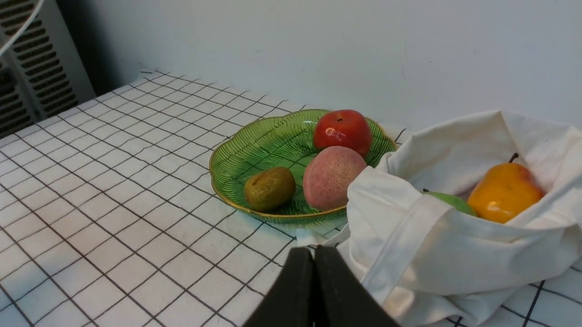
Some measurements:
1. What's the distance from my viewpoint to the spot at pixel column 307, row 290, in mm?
90 mm
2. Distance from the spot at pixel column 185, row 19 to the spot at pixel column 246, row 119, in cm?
26.0 cm
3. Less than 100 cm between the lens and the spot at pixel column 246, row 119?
Yep
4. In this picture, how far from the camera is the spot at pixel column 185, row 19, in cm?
82.4 cm
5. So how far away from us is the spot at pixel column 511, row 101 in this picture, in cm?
53.1 cm
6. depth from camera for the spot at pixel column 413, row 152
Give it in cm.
44.9 cm
